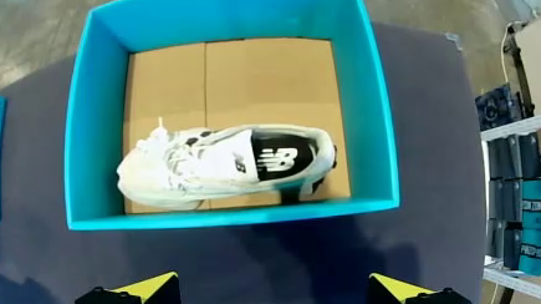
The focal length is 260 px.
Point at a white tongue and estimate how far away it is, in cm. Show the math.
Position in the image: (228, 160)
Edges: (228, 137), (228, 180)
Span in the image = 180 - 137 = 43 px
Real span ≈ 4.5 cm
Distance = focal length × real span / span in the image = 260 × 4.5 / 43 = 27.2 cm
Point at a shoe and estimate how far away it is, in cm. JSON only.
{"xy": [178, 170], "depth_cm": 28.6}
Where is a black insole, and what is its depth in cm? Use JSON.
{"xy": [284, 156], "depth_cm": 33.4}
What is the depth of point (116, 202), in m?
0.34
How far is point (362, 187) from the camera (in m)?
0.34
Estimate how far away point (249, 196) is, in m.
0.38
